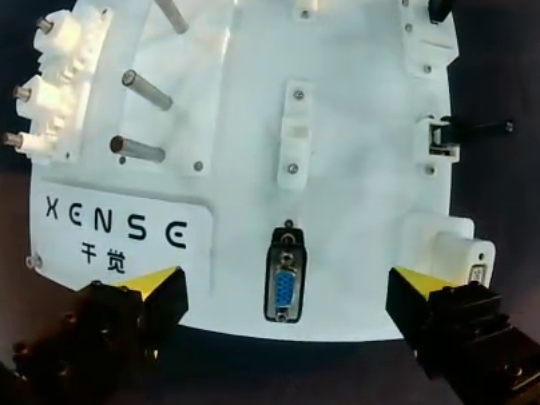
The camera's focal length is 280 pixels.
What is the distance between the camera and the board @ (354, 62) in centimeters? Approx. 14.3 centimetres.
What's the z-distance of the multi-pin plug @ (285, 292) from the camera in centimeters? Approx. 10.9 centimetres.
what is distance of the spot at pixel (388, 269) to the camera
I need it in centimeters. Approx. 14.6 centimetres.
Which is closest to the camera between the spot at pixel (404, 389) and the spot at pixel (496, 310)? The spot at pixel (496, 310).
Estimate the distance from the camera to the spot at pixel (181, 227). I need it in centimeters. Approx. 15.6 centimetres.
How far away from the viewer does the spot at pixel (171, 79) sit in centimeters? Approx. 15.1 centimetres.
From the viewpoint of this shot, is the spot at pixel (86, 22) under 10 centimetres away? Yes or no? No.
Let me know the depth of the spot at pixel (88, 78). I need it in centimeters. Approx. 15.8 centimetres.
